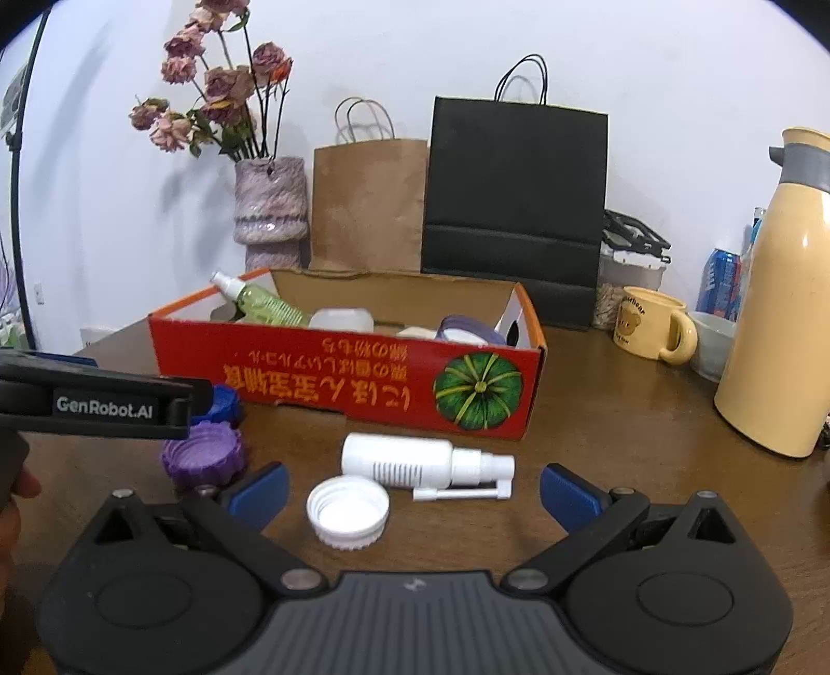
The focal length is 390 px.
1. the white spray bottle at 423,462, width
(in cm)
Roughly 3.5 centimeters.
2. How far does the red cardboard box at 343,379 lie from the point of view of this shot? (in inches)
Roughly 10.7 inches.
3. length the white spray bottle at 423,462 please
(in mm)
Roughly 99 millimeters.
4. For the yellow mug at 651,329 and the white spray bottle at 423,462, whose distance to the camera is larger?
The yellow mug.
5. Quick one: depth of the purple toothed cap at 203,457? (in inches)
Roughly 7.9 inches.
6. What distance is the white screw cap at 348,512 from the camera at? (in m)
Roughly 0.180 meters.
